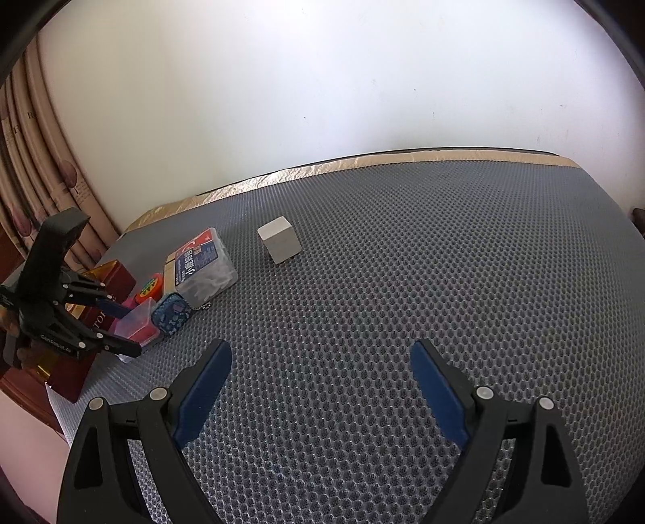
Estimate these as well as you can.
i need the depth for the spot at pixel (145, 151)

about 52.8 centimeters

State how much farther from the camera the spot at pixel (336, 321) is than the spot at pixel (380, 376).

about 4.2 centimeters

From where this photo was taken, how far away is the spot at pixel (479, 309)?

about 16.7 centimeters

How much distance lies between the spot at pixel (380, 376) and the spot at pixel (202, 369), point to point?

about 11.6 centimeters

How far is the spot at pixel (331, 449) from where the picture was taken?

about 12.5 centimeters

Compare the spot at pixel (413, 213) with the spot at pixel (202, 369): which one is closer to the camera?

the spot at pixel (202, 369)

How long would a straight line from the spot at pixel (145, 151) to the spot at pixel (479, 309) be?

about 84.4 centimeters

